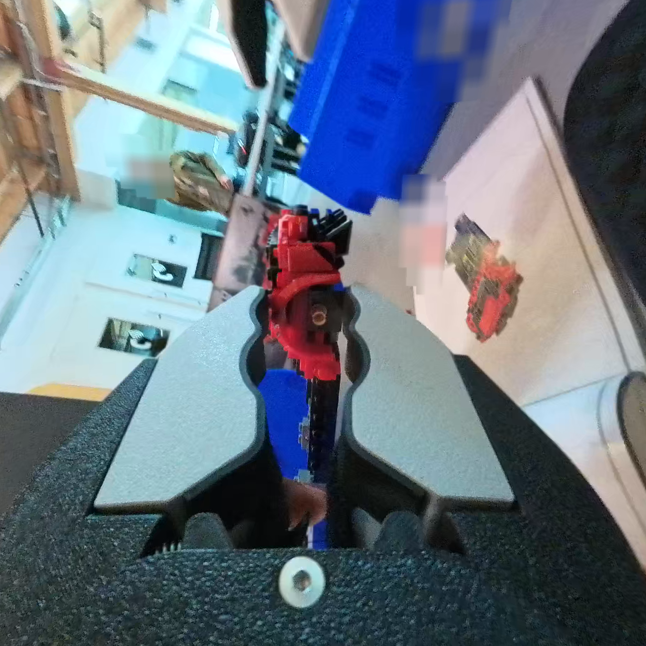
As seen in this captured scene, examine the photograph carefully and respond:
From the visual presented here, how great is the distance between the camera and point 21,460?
19.02 inches

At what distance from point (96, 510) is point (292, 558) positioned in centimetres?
3.4

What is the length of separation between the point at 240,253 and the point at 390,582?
56.0 cm

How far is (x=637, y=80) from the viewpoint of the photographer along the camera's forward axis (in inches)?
5.68

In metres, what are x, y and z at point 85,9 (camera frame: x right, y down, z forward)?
(-2.993, -3.923, 4.558)

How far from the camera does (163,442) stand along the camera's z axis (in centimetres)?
7.2

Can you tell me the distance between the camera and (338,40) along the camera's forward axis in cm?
42.6

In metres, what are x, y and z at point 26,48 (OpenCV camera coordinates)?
(-3.044, -2.801, 3.685)

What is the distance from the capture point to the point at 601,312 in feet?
0.51

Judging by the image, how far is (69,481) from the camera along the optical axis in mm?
65

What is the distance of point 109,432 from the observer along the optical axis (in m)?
0.07

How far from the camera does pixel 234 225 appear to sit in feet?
1.85

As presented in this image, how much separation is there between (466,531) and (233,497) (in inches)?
1.55

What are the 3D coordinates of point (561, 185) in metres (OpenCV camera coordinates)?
(0.111, -0.065, 0.186)

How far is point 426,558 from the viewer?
54 millimetres
